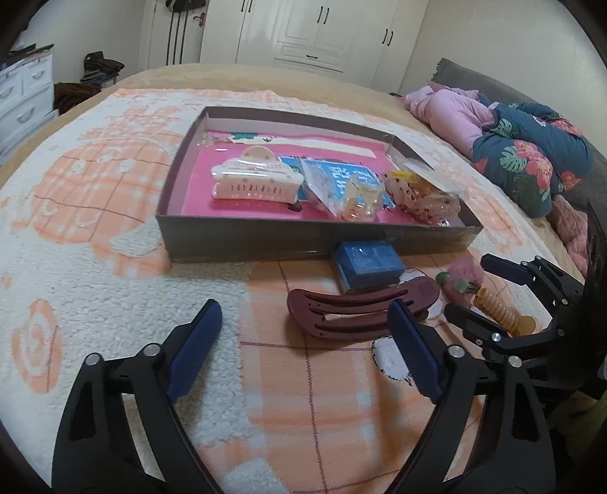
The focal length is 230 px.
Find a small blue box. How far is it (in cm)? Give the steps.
Position in the image: (366, 266)
Endpoints: (365, 241), (372, 288)
Size in the image = √((372 − 365)² + (288 − 241)²) = 48 px
Real size ≈ 3.2 cm
Depth = focal length × real size ÷ size in the image = 230 × 3.2 ÷ 48 = 15.3 cm
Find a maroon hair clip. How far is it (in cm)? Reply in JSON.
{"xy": [360, 310], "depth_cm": 13.3}
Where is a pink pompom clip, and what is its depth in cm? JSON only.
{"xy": [464, 277], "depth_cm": 15.0}
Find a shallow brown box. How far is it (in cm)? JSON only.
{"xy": [311, 238], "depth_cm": 14.6}
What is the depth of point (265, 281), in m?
0.142
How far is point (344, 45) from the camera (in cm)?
184.7
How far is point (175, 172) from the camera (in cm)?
15.0
